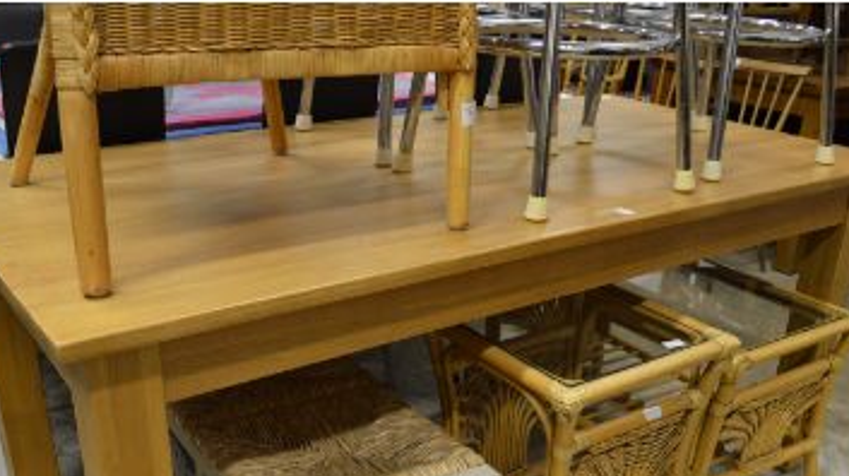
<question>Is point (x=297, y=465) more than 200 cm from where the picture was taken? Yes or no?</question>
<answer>Yes</answer>
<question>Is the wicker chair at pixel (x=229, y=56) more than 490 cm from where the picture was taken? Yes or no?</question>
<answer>No</answer>
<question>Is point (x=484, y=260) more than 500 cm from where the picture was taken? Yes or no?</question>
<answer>No</answer>
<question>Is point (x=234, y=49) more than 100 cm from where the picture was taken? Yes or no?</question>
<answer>Yes</answer>
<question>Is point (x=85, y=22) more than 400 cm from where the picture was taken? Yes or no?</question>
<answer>No</answer>
